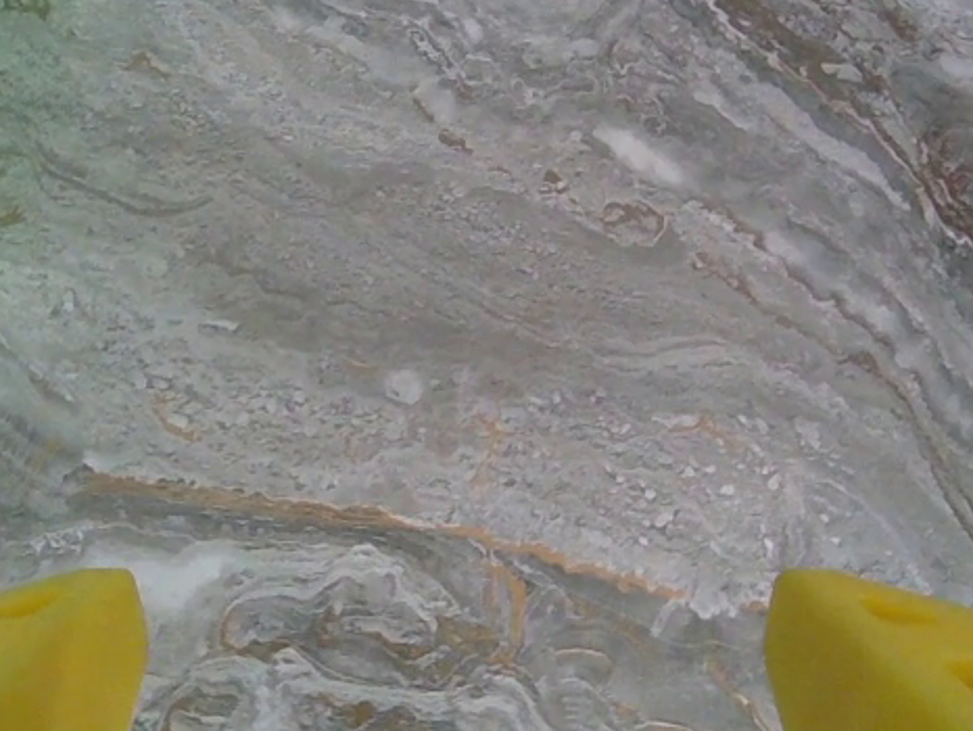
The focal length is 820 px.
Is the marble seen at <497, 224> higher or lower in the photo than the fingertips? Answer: Higher.
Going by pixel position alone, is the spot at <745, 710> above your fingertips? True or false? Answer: False.
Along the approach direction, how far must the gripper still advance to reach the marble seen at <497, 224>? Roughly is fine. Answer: About 17 centimetres.
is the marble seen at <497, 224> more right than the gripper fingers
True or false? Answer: True.
